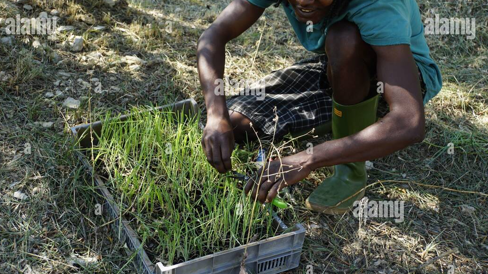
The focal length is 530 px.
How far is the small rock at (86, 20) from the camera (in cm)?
333.8
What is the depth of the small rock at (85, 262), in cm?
202.9
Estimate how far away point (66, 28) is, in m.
3.18
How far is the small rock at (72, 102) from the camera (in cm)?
271.9
